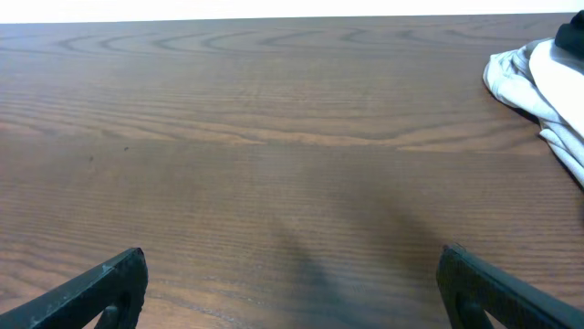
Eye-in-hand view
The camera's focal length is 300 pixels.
Direction to move the gripper sideways, away from the white garment located at x=532, y=77: left.
To be in the horizontal centre of the wrist-camera image, the dark fabric located at x=568, y=35 would need to be nudged to the left.
